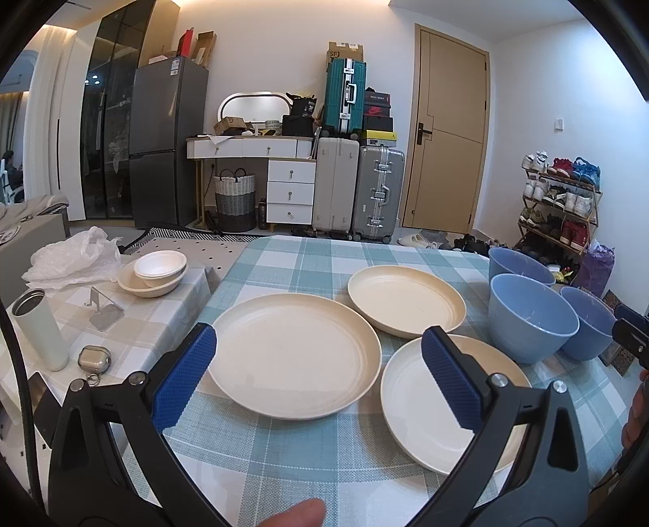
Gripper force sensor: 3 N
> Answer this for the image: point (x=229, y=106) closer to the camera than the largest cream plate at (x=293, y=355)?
No
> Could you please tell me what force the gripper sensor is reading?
The gripper force sensor is reading 3 N.
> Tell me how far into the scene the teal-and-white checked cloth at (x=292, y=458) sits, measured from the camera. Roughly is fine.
Around 19 cm
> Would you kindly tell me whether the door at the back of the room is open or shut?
It is shut.
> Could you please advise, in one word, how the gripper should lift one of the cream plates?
Gently
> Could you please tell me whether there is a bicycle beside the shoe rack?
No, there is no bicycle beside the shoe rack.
